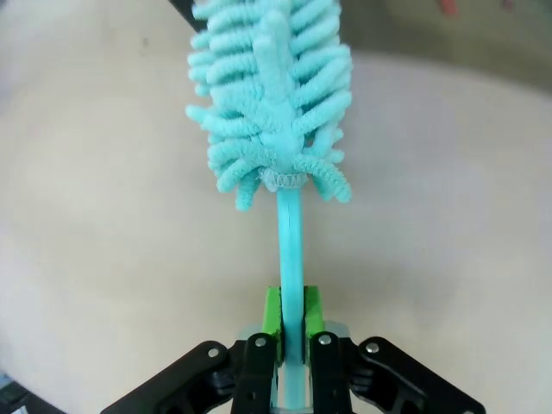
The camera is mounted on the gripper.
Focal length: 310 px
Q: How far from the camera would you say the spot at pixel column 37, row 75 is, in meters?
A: 0.255 m
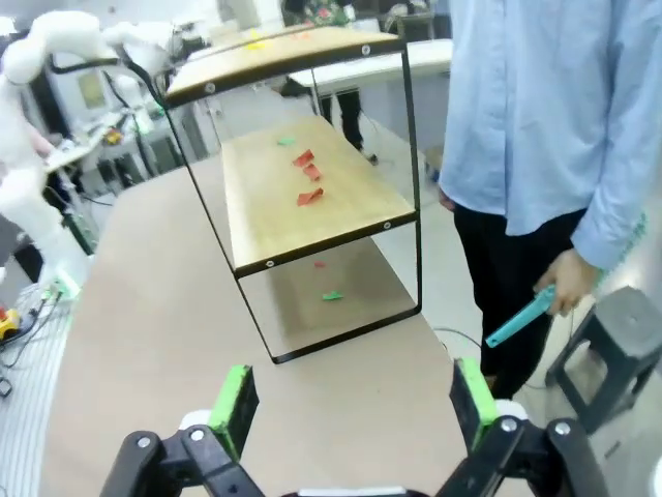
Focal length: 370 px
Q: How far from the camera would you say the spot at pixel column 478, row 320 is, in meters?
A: 1.488 m
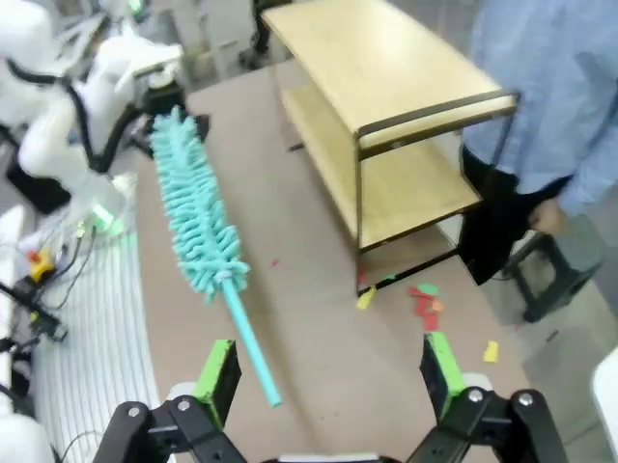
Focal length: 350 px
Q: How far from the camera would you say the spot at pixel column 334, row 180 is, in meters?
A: 0.526 m
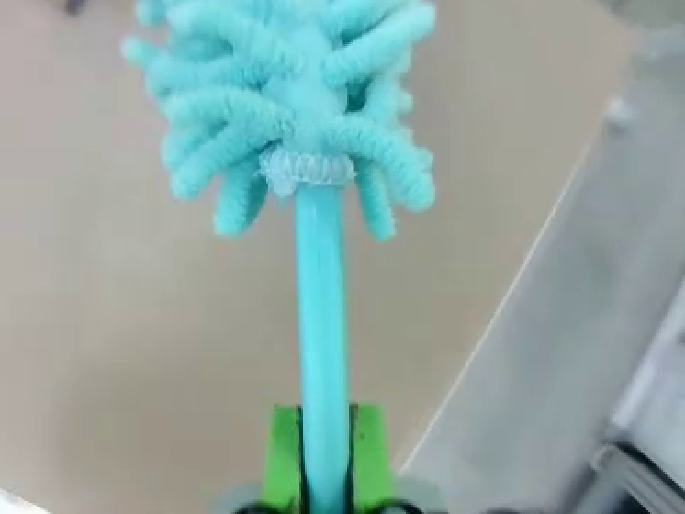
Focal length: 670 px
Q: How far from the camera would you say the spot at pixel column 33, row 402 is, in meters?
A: 0.475 m
